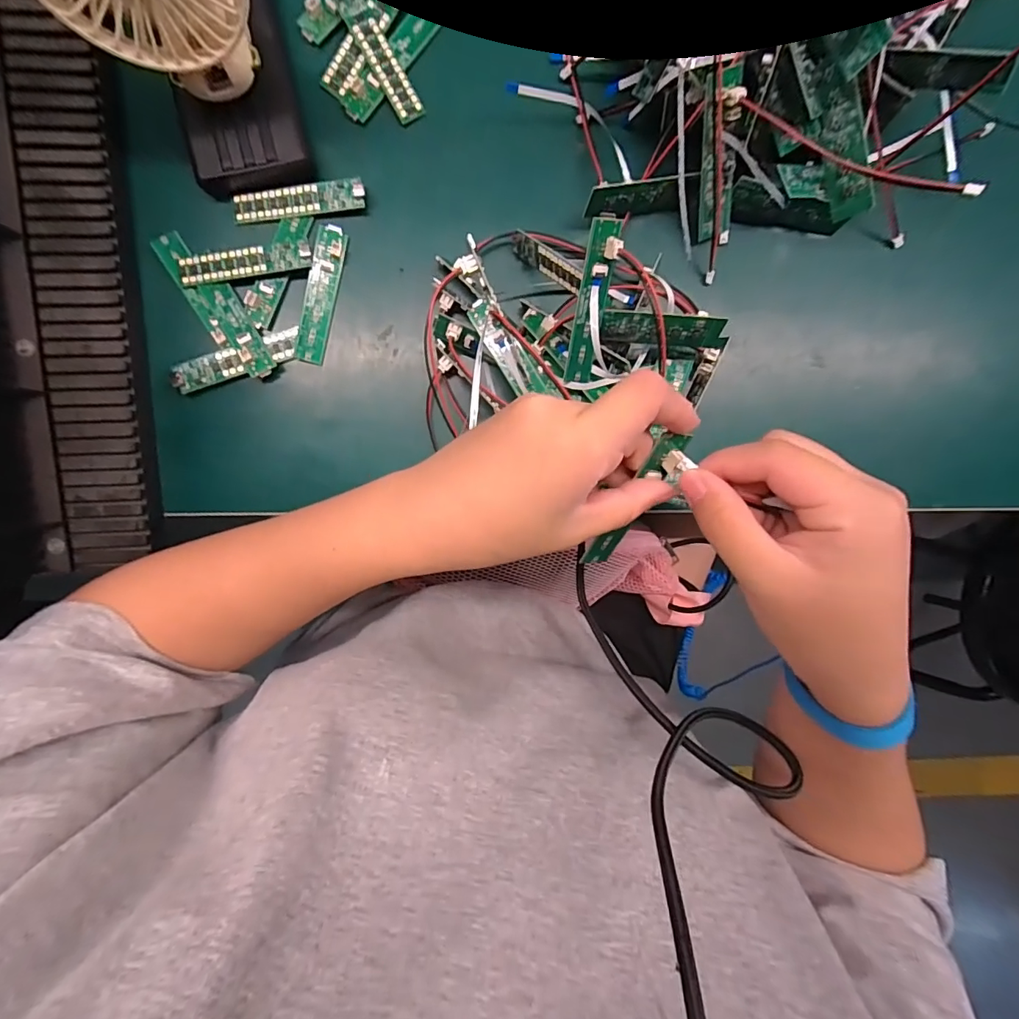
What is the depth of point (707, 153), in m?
0.276
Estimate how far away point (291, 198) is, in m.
0.288
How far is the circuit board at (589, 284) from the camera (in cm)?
25.4
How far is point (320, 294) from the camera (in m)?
0.301
